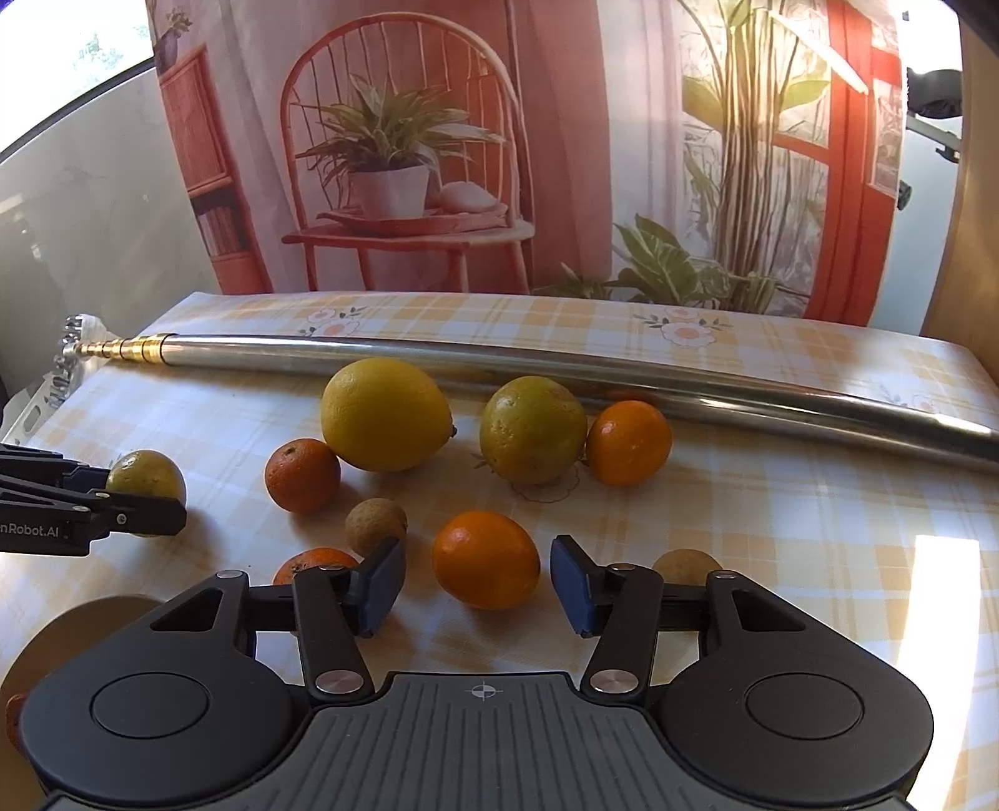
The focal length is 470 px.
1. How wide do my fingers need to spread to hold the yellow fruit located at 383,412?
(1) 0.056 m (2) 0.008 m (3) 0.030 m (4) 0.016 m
1
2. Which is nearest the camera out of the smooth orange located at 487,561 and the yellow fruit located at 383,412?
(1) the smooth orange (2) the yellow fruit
1
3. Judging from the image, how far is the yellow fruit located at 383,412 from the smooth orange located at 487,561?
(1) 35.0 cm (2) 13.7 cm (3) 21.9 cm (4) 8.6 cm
4
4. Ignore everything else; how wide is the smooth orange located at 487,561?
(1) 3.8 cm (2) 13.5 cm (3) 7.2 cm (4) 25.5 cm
1
